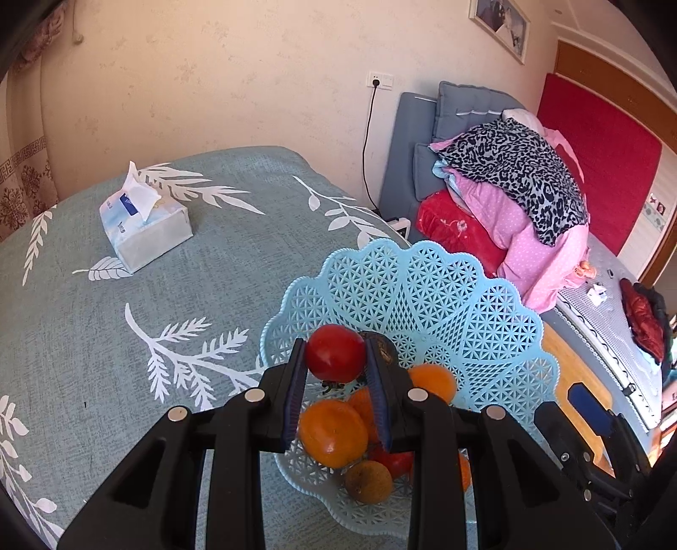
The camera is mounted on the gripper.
**The point at (x=474, y=292) — depth in millimetres? Format: JSON**
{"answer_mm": 205}

**Estimate how far from the lens the point at (x=456, y=190) is. Use millimetres. Format: JSON**
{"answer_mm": 1165}

**what depth is the point at (x=496, y=331) at
Use millimetres. Format: JSON**
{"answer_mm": 190}

**Which one is more in the foreground, the point at (x=383, y=383) or the point at (x=448, y=325)? Format: JSON**
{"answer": "point at (x=383, y=383)"}

**Judging from the image, how far is the point at (x=496, y=331) from the point at (x=250, y=354) in millimetres? Format: JSON**
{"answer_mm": 205}

**For this image, is the point at (x=146, y=192) less than 400 mm away from the camera? Format: JSON**
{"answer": true}

**In this picture, how far from the camera is the point at (x=250, y=354) in millimetres? Format: JSON**
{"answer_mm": 190}

